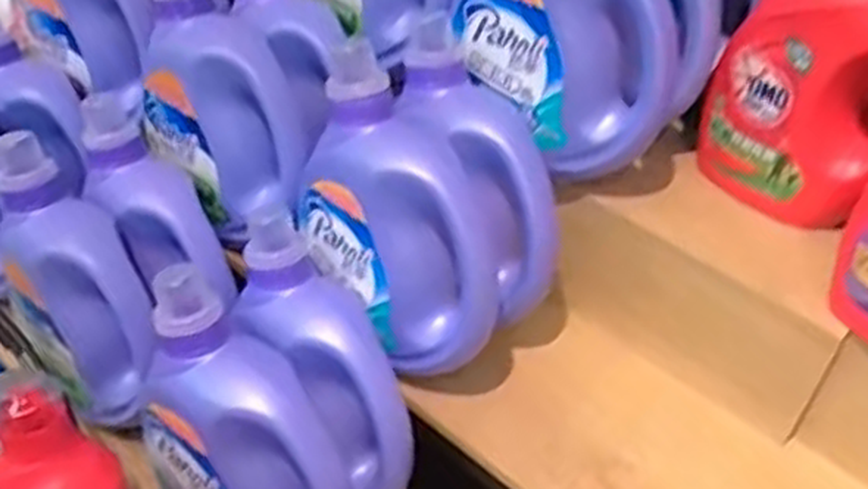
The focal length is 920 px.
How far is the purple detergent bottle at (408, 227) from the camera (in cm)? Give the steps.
Opposite edges: (326, 90), (496, 320)
Actual span ≈ 25.7 cm
Span in pixels = sqrt((496 - 326)^2 + (320 - 90)^2) = 286 px
Depth = focal length * actual span / span in pixels = 920 * 25.7 / 286 = 82.7 cm
